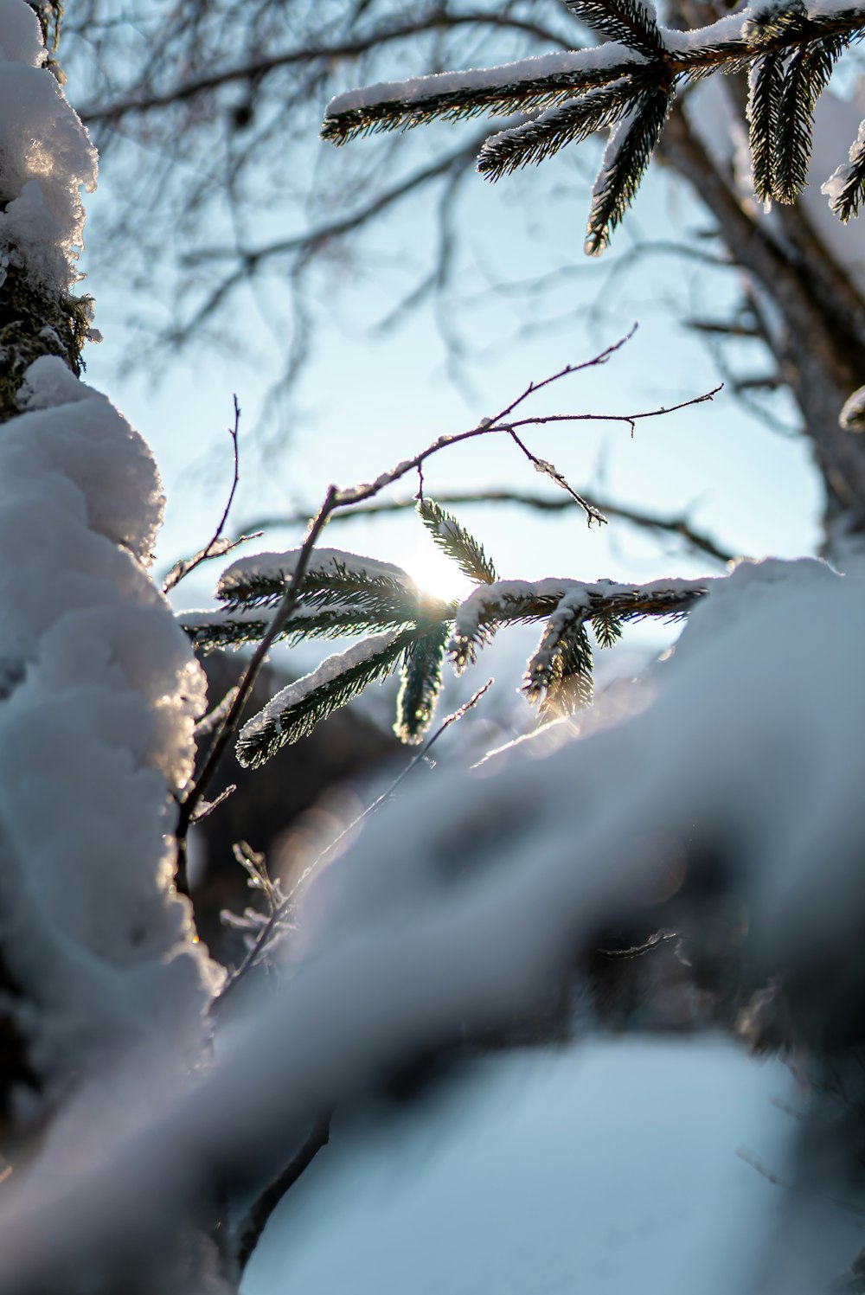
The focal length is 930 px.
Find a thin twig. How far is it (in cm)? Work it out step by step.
Location: (355, 499)
Endpoints: (176, 883), (631, 331)
Size in pixels = sqrt((631 - 176)^2 + (883 - 331)^2) = 715 px
Physical size: about 32.5 cm
Depth = focal length * physical size / size in pixels = 930 * 32.5 / 715 = 42.3 cm
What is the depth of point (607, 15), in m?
0.492
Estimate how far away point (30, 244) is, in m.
0.523
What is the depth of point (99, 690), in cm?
36.3
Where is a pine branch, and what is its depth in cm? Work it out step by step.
Location: (458, 101)
Endpoints: (323, 122), (643, 65)
Size in pixels = sqrt((643 - 323)^2 + (122 - 65)^2) = 325 px
Physical size: about 17.8 cm
Depth = focal length * physical size / size in pixels = 930 * 17.8 / 325 = 50.9 cm
